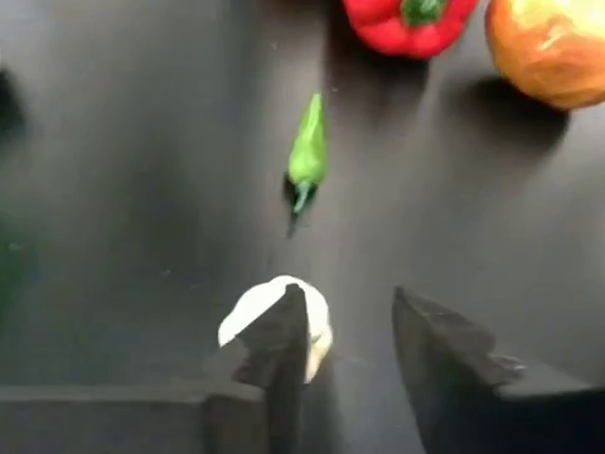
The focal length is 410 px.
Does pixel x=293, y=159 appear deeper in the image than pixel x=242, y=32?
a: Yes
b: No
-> b
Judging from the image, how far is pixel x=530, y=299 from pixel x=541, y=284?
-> 1.1 centimeters
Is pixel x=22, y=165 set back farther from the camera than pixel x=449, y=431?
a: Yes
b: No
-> a
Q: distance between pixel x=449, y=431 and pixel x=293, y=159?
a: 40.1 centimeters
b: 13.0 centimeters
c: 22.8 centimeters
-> b
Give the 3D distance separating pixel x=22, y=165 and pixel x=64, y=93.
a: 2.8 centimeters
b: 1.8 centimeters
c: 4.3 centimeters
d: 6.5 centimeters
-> c
